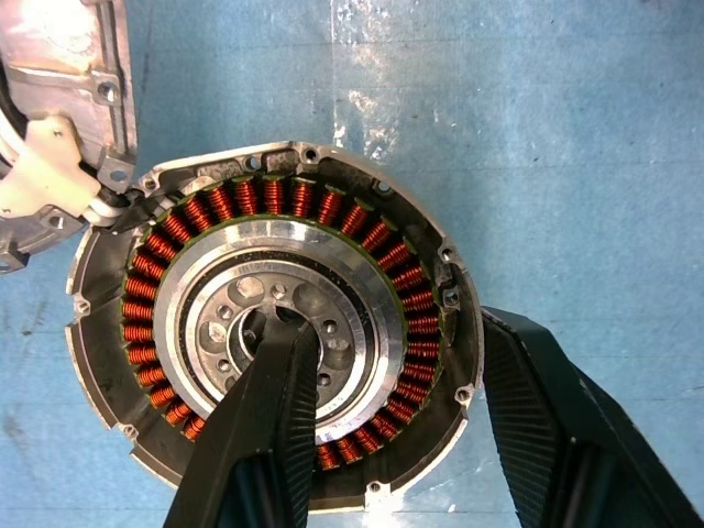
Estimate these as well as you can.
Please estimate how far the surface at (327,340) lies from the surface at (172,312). 3.6 centimetres
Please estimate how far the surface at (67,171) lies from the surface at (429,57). 9.2 centimetres
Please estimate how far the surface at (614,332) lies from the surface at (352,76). 10.9 centimetres
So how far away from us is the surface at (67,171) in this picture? 8.6 centimetres
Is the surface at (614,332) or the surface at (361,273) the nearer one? The surface at (361,273)
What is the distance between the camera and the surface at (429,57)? 11.7 centimetres
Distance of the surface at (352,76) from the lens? 11.8 centimetres
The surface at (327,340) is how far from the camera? 10.2 centimetres
